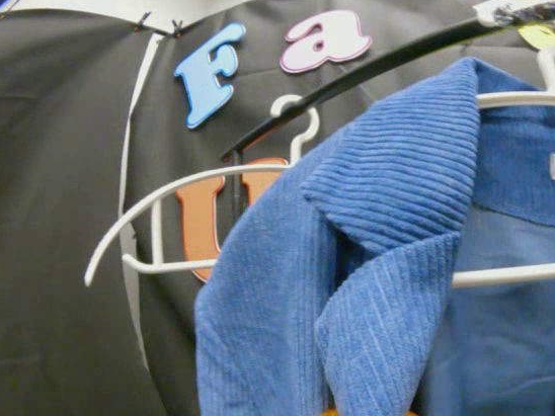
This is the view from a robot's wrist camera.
**Question:** Which of the spot at pixel (457,206) and the spot at pixel (319,135) is the camera farther from?
**Answer:** the spot at pixel (319,135)

**Question:** Depth estimate for the spot at pixel (190,323), please. Measure in cm.
**Answer:** approx. 69.4 cm

**Question:** The spot at pixel (460,151) — depth in cm?
**Answer:** approx. 8.8 cm

**Question:** the camera and the spot at pixel (308,384) more than 16 cm apart? (yes/no)
**Answer:** no

**Question:** What's the camera's distance to the spot at pixel (231,92) in cm?
**Answer:** approx. 70.1 cm

